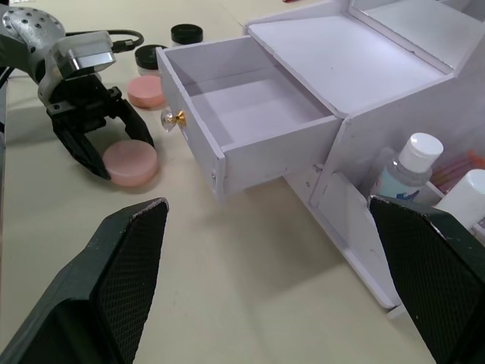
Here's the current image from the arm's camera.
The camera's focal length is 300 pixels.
### If the camera's view of one object were obstructed by the other after lining them up, which would be getting obstructed, the round pink makeup sponge or the white bottle cap seen at (464,201)?
The round pink makeup sponge.

### Is the claim 'the round pink makeup sponge is nearer the camera than the white bottle cap seen at (464,201)' false?
Yes.

### Packing a shelf left to right in the order shown in the photo, does the round pink makeup sponge go in after or before the white bottle cap seen at (464,201)?
Before.

### If the gold knob were moved halfway toward the white bottle cap seen at (464,201), would it then be right of the white bottle cap seen at (464,201) in the camera's view?
No.

### Which way, right or left, should you tell someone standing behind the camera and facing the same way to turn so the round pink makeup sponge is straight ahead?
Left.

